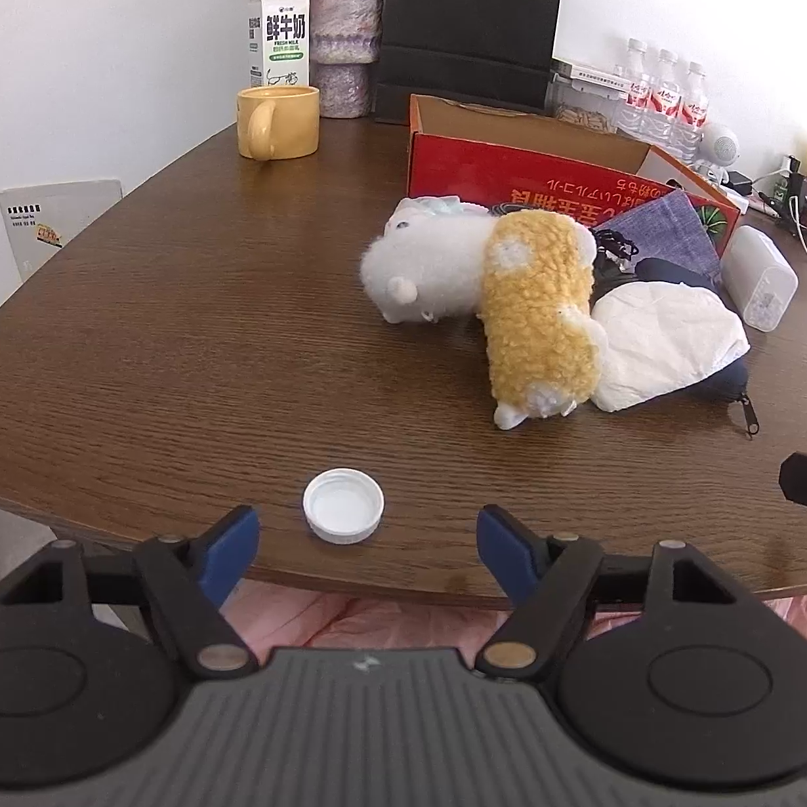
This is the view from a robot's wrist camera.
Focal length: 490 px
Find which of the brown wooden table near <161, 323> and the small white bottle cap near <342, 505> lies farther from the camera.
the brown wooden table
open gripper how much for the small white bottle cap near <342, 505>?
I'd put it at 30 mm.
